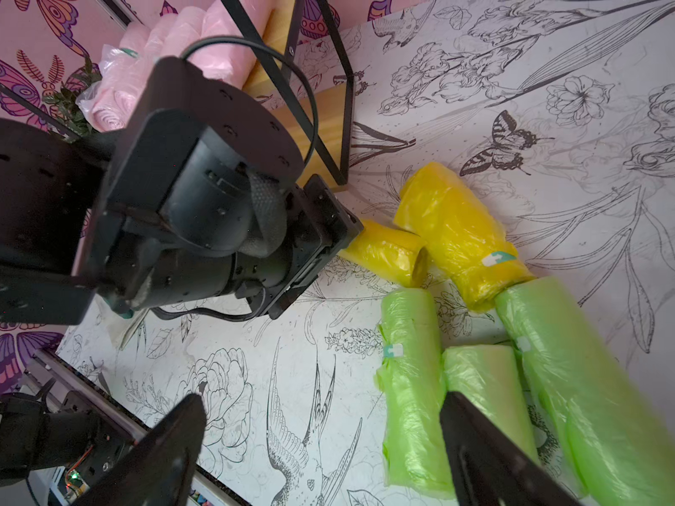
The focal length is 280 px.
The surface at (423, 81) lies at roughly 16.4 inches from the camera.
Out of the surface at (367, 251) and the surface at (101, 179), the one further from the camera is the surface at (367, 251).
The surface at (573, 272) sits 10.3 inches from the camera.
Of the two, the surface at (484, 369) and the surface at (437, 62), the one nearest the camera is the surface at (484, 369).
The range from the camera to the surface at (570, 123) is 12.3 inches.
